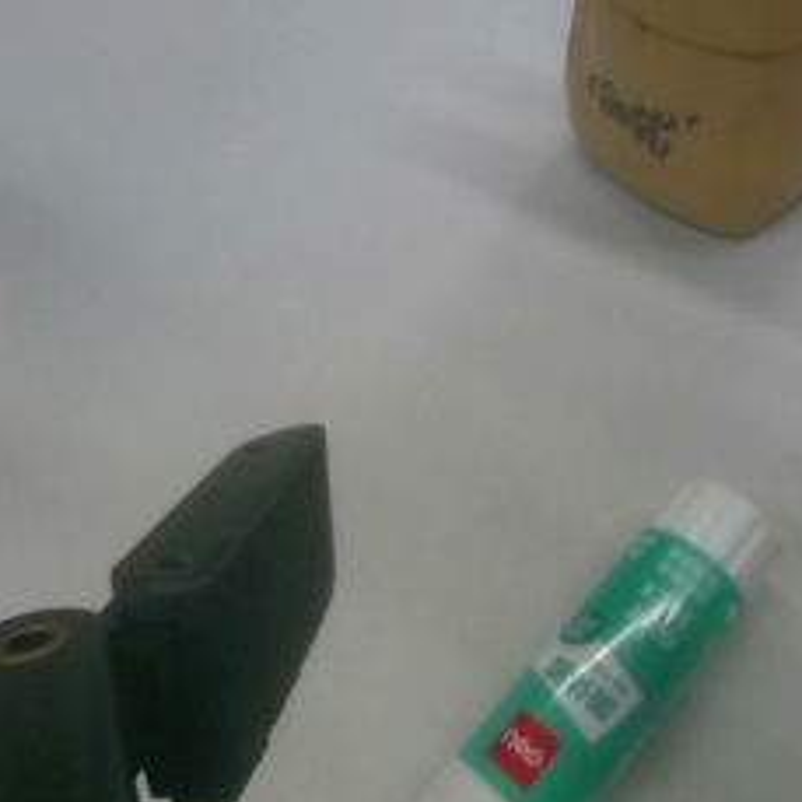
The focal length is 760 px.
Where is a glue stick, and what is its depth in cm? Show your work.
Position in the image: (558, 737)
Edges: (548, 651), (645, 732)
Size in pixels = √((645 - 548)² + (732 - 651)²) = 126 px
Physical size ≈ 2.2 cm
Depth = focal length × physical size / size in pixels = 760 × 2.2 / 126 = 13.3 cm
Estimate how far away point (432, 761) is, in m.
0.15
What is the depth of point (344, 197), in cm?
24.3
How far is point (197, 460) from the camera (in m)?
0.20
